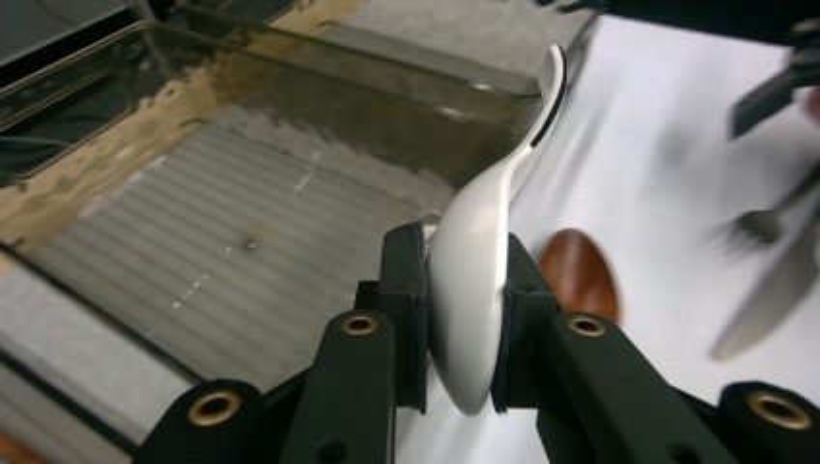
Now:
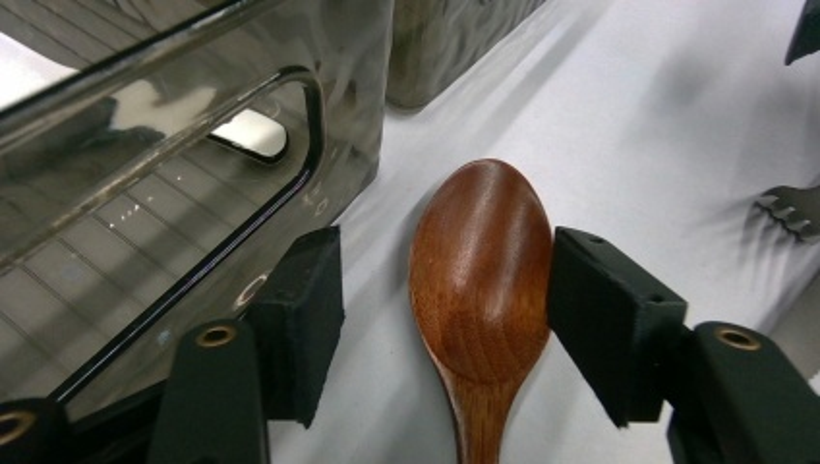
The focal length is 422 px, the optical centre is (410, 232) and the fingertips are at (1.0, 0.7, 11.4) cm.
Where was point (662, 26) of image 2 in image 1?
[652, 108]
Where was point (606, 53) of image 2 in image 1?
[617, 135]
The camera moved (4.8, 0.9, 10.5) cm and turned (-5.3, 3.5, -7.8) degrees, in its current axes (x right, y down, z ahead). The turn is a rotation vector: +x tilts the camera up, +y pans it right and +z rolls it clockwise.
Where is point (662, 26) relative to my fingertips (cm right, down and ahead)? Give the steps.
In image 1: (652, 108)
Lens distortion: small
Without the rotation = (652, 108) rotated by (5.3, -3.5, 7.8) degrees = (642, 102)
Shift in y = 102 − 26 = 76 px
Pixels from centre = 102 − 232 = -130 px
Depth = (focal length × move down − pixels from centre × move ahead) / shift = (422 × 0.9 − (-130) × 10.5) / 76 = (379.8 − (-1365)) / 76 = 1744.8 / 76 = 23.0 cm
Right of the camera ≈ 14.0 cm
Down from the camera ≈ -11.4 cm
From the fingertips = (right, down, depth) − fingertips = (14.0, -11.4, 23.0) − (1.0, 0.7, 11.4) = (13.0, -12.1, 11.6) cm
Between the fingers? no
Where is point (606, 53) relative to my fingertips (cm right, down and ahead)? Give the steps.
In image 1: (617, 135)
Lens distortion: small
Without the rotation = (617, 135) rotated by (5.3, -3.5, 7.8) degrees = (604, 124)
Shift in y = 124 − 53 = 71 px
Pixels from centre = 124 − 232 = -108 px
Depth = (focal length × move down − pixels from centre × move ahead) / shift = (422 × 0.9 − (-108) × 10.5) / 71 = (379.8 − (-1134)) / 71 = 1513.8 / 71 = 21.3 cm
Right of the camera ≈ 10.0 cm
Down from the camera ≈ -9.2 cm
From the fingertips = (right, down, depth) − fingertips = (10.0, -9.2, 21.3) − (1.0, 0.7, 11.4) = (9.0, -9.9, 9.9) cm
Between the fingers? no
